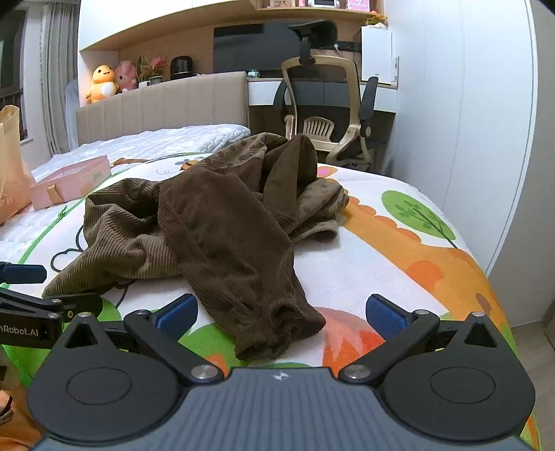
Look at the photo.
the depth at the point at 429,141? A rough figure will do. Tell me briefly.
97cm or so.
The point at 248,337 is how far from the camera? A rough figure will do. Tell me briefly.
Maybe 17cm.
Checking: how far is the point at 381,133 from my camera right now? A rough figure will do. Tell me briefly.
Estimated at 150cm.
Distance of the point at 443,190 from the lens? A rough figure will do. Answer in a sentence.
It's about 88cm away.
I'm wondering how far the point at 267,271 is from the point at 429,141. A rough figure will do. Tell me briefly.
Estimated: 110cm.
